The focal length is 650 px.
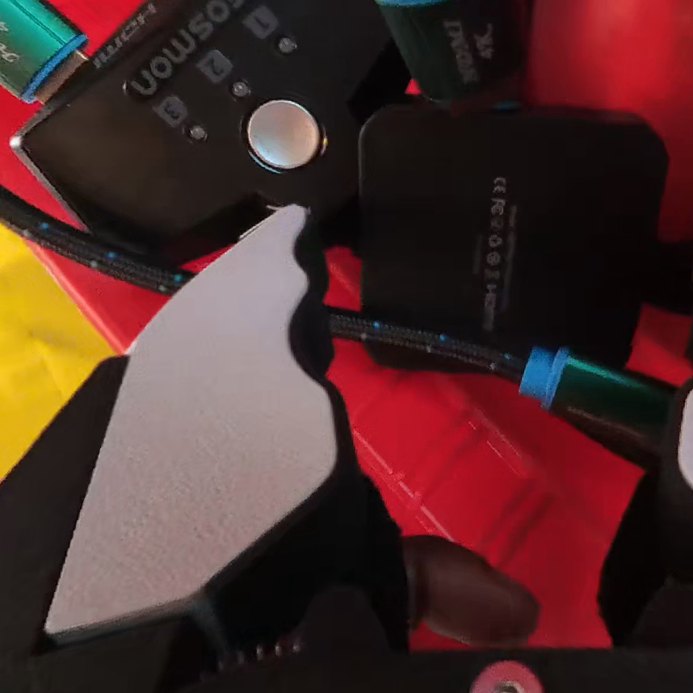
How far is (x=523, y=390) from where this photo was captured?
11.9cm

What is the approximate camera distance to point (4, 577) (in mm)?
76

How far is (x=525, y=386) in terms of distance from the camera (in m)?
0.118

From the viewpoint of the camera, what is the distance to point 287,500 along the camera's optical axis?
75 mm

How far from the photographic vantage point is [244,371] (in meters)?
0.093

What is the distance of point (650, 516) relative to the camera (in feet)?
0.360

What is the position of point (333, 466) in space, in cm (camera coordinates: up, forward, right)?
(-1.3, 7.8, 0.0)

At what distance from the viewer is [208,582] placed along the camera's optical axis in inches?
2.77

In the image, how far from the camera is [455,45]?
8.3cm

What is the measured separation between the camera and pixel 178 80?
131mm
